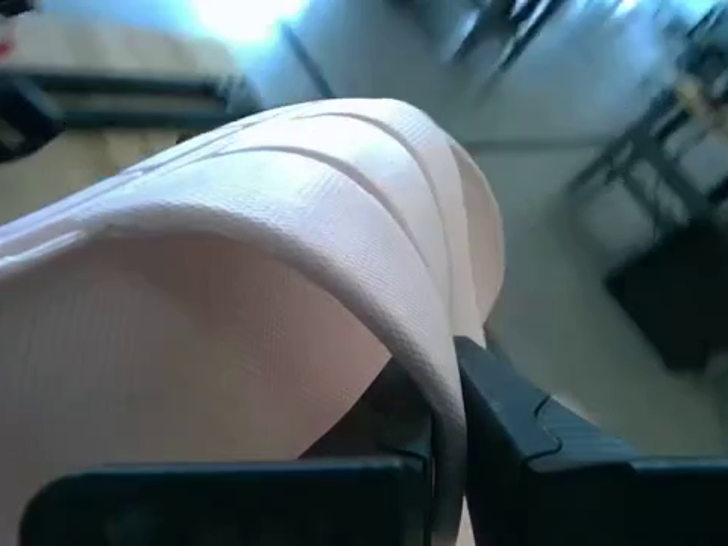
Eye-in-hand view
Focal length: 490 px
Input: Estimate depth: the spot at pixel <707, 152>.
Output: 2.8 meters
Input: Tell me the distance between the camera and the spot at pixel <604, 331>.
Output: 2.3 meters
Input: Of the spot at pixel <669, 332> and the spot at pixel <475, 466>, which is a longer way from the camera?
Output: the spot at pixel <669, 332>
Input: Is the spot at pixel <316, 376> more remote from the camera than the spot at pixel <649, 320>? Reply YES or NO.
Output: NO
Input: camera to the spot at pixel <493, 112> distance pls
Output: 3.0 meters
